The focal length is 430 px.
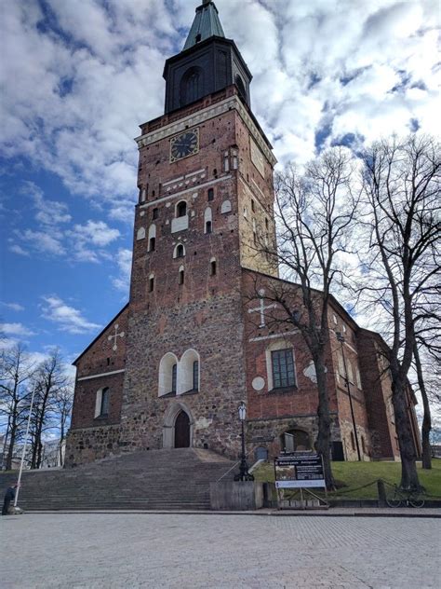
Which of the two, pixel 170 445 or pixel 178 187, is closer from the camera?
pixel 170 445

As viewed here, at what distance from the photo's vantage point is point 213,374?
24953mm

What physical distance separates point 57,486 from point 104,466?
227 cm

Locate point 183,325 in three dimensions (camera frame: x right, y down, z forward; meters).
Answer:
(-2.36, 2.00, 27.39)

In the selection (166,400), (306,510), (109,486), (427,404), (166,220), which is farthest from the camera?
(166,220)

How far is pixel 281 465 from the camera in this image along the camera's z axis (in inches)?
574

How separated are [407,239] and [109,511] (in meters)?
15.4

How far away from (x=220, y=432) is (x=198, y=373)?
3.98 m

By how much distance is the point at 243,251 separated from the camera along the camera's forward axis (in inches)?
1098

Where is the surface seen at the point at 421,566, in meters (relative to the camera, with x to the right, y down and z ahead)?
(2.63, 3.54, 5.57)

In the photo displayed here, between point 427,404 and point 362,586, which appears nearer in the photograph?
point 362,586

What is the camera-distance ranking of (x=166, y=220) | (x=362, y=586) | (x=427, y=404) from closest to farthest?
1. (x=362, y=586)
2. (x=427, y=404)
3. (x=166, y=220)

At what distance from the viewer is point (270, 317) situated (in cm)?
2300

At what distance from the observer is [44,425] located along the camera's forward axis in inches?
1391

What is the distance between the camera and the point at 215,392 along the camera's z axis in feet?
80.2

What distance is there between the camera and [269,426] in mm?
22359

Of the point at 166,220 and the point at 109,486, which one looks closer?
the point at 109,486

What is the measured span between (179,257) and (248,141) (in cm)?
1152

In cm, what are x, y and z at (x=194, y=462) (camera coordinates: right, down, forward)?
(-116, 763, 1938)

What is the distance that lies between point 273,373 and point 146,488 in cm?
949

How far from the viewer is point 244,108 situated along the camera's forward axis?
33094 millimetres

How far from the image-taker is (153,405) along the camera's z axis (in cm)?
2625

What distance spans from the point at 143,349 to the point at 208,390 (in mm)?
6019
